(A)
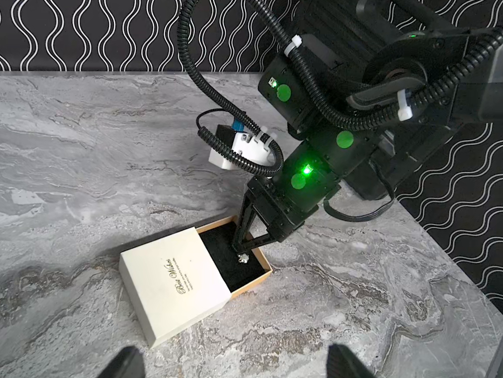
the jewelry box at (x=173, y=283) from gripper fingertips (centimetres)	23
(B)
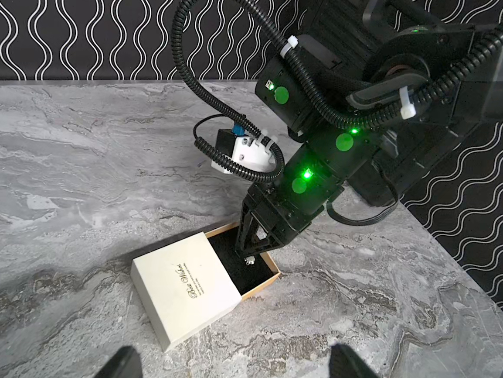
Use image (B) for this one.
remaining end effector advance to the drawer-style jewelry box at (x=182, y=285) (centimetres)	18
